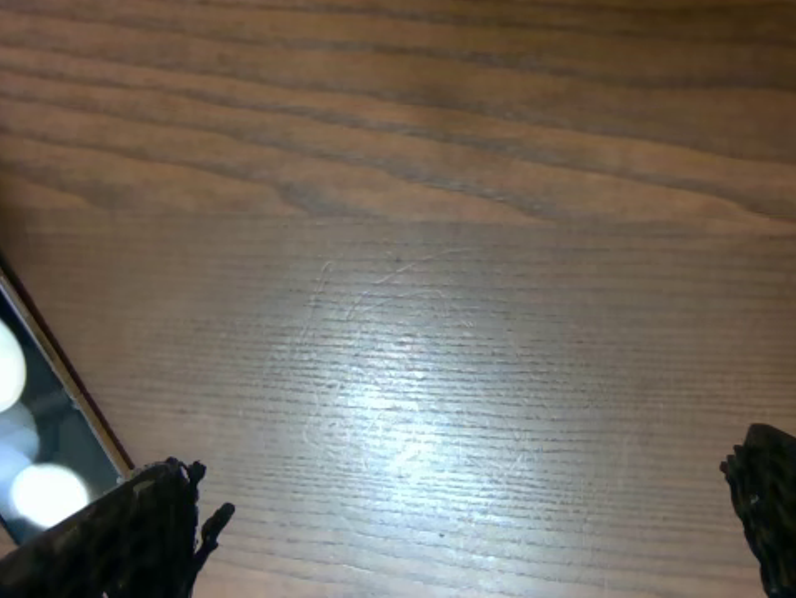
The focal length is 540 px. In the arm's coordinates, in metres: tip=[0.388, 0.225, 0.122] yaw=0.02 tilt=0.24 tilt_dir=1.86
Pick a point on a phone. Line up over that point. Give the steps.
Phone: pixel (7, 407)
Where the gripper would land: (466, 319)
Offset right in the image ≈ -0.203 m
Offset up in the image ≈ -0.043 m
Image right, in the arm's axes = (cos(yaw), sin(yaw)) = (cos(0.02), sin(0.02)) = (1.000, 0.020)
Image up, in the arm's axes = (-sin(yaw), cos(yaw)) = (-0.020, 1.000)
Move = offset right × image right + offset up × image up = -0.203 × (1.000, 0.020) + (-0.043) × (-0.020, 1.000) = (-0.202, -0.047) m
Target = tip + move = (0.388, 0.225) + (-0.202, -0.047) = (0.186, 0.178) m
Length of the move = √((-0.202)² + (-0.047)²) = 0.207 m
Lined up to begin with (within 0.02 m)? 0.207 ≥ 0.02, so no
